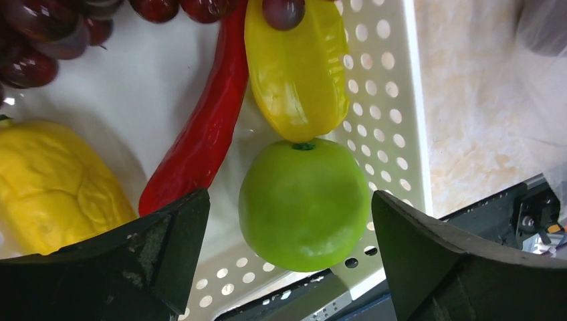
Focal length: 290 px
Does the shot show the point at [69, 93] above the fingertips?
yes
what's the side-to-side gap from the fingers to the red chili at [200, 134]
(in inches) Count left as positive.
+1.8
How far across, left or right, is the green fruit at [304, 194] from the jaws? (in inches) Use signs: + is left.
-0.3
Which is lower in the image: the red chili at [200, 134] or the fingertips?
the fingertips
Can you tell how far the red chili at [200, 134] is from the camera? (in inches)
6.0
